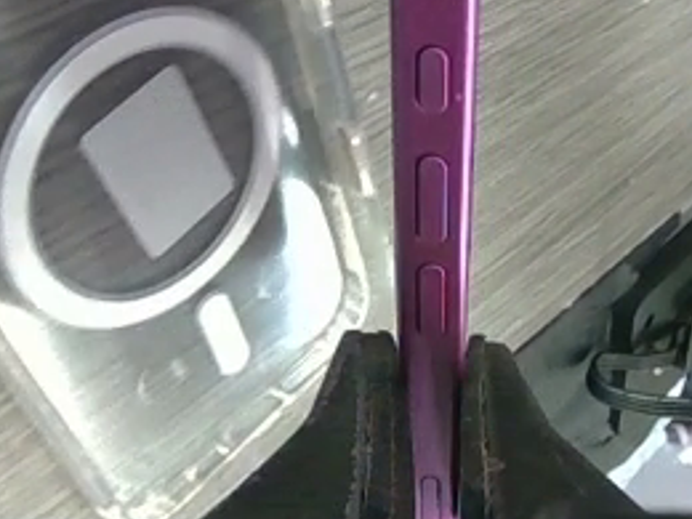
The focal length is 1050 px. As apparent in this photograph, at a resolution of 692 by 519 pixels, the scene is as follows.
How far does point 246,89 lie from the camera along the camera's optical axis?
0.607 feet

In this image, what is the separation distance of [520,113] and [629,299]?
116 millimetres

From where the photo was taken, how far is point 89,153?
16.6 cm

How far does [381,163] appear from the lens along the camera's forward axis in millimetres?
222

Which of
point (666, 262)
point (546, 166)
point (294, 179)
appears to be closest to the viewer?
point (294, 179)

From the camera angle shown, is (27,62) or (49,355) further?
(49,355)

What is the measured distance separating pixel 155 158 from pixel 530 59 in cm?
11.0

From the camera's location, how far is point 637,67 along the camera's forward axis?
0.292 metres

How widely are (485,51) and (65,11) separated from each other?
0.108m

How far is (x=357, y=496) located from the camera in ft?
0.284

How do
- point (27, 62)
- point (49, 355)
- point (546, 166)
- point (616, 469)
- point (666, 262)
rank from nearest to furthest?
1. point (27, 62)
2. point (49, 355)
3. point (546, 166)
4. point (666, 262)
5. point (616, 469)

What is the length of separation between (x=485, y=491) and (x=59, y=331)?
0.107 m

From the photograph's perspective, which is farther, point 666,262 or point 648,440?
point 648,440

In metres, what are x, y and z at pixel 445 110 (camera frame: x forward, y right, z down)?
(0.096, 0.009, -0.014)

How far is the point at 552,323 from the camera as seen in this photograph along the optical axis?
1.045 ft

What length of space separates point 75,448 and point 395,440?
4.11 inches

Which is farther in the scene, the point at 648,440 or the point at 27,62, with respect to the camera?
the point at 648,440

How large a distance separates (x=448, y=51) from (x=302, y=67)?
10.4 cm

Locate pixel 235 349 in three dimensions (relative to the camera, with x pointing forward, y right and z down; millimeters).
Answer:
(212, -21, 18)

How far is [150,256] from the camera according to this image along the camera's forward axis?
18.5 cm

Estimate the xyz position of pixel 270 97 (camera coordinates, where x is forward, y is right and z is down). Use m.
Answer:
(0.190, -0.013, -0.029)

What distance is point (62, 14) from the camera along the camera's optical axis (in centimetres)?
15.3

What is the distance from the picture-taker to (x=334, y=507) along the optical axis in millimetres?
84
